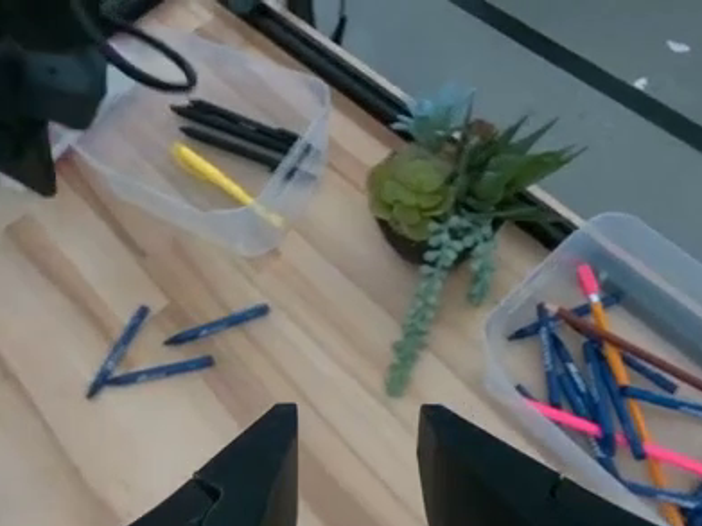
Moving forward 30 centimeters along where it's aimed, does the hand stay short of the blue crayon located at <695, 410>?
(a) Yes
(b) No
b
How far does the blue pen located at <255, 311> sit to either side of the jaws?
(a) 5.4 centimeters to the left
(b) 5.4 centimeters to the right
a
In this image, how far are the gripper's fingertips from the potted succulent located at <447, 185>?
(a) 140.5 centimeters
(b) 34.0 centimeters
(c) 69.1 centimeters
b
Camera view: the brown pencil left or right of the gripper?
(a) left
(b) right
b
What's the camera depth reading for the blue pen located at <255, 311>?
(a) 101.2 centimeters
(b) 69.0 centimeters
(c) 47.1 centimeters
c
Would the brown pencil remain out ahead of the end effector after it moves 10 centimeters forward?
(a) Yes
(b) No
a
